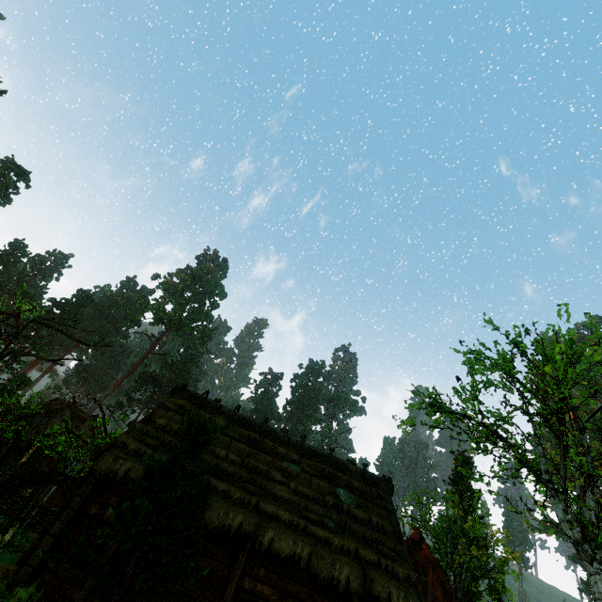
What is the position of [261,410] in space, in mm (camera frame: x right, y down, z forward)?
(-9402, 26395, 72500)

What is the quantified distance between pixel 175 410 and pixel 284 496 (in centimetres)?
654

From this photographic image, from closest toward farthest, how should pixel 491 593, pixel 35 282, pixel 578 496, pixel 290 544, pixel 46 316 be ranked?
1. pixel 290 544
2. pixel 578 496
3. pixel 491 593
4. pixel 46 316
5. pixel 35 282

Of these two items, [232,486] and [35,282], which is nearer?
[232,486]

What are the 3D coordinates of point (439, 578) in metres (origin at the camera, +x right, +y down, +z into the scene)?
(9.38, 18.79, 20.34)

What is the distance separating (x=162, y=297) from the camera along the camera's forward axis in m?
73.1

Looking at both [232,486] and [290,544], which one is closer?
[290,544]

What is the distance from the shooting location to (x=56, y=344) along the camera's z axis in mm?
62688

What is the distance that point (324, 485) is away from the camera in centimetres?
1366

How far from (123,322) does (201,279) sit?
63.5 ft

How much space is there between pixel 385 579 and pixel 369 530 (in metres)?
1.86

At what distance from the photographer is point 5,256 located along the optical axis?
53.2 meters

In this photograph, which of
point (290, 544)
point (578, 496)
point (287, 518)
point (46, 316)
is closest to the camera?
point (290, 544)

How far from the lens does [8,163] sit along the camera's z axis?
163 feet

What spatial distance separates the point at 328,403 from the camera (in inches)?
2948

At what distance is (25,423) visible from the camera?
20.2 meters

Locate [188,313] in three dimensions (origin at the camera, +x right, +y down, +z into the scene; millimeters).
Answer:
(-25254, 2853, 67625)

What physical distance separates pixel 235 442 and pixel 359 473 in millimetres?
6826

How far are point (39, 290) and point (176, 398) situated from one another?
223 feet

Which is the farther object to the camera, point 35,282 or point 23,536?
point 35,282

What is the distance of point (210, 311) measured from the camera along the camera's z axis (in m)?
70.4

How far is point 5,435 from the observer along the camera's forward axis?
20438mm

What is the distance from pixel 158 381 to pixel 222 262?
32881 millimetres
